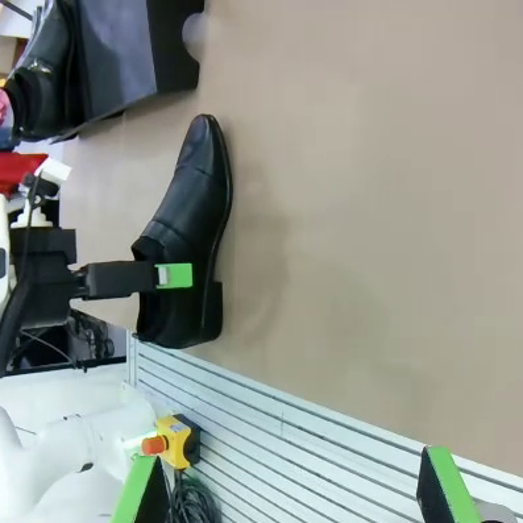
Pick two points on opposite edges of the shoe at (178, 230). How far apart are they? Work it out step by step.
Physical size ≈ 8.7 cm
Endpoints: (145, 228), (221, 234)
Size in the image = sqrt((221 - 145)^2 + (234 - 228)^2) = 76 px
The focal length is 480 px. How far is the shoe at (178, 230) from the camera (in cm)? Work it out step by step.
Distance from the camera = focal length * physical size / size in the image = 480 * 8.7 / 76 = 54.9 cm
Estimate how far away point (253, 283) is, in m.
0.523
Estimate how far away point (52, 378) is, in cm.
114.7
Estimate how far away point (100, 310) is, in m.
0.830
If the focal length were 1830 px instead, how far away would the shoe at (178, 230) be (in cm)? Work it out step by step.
Distance from the camera = focal length * physical size / size in the image = 1830 * 8.7 / 76 = 209.5 cm
